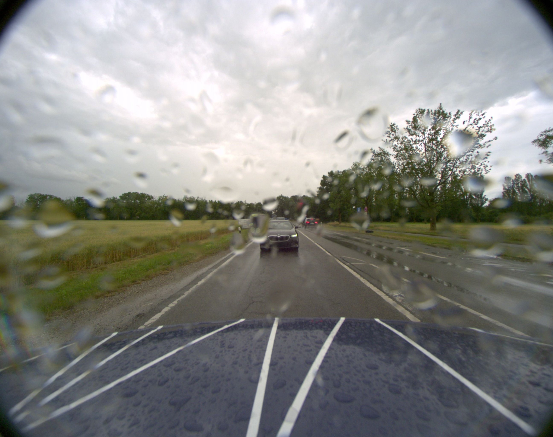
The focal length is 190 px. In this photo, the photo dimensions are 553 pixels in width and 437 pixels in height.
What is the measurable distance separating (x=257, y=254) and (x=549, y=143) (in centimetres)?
1664

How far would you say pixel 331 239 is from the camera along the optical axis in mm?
14428

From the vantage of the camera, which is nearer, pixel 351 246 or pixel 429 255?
pixel 429 255

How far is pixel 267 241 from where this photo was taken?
900 centimetres

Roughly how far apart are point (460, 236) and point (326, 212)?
4341 centimetres

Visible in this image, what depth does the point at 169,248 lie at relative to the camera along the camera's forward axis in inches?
486

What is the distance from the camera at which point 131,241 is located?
32.3ft

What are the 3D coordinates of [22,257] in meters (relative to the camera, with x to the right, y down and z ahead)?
(-7.91, 1.15, 6.02)

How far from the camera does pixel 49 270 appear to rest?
622 cm

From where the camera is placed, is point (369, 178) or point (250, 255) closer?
point (250, 255)

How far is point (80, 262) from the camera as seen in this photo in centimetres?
701

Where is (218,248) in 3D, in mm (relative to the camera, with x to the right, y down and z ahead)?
(-3073, 1451, 10130)

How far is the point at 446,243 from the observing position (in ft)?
43.8

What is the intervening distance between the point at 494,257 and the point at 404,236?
9.07 metres

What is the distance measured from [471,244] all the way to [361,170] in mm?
30044

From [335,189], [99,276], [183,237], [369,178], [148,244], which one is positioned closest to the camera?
[99,276]

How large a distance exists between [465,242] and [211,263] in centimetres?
1668

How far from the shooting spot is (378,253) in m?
8.86

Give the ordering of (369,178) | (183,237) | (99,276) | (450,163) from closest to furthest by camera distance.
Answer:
(99,276) < (183,237) < (450,163) < (369,178)

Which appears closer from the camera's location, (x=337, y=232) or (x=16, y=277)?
(x=16, y=277)

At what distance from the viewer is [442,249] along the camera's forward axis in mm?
11904

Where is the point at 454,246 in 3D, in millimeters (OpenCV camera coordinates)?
(10780, 1570, 11822)

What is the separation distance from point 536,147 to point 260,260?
53.7 ft
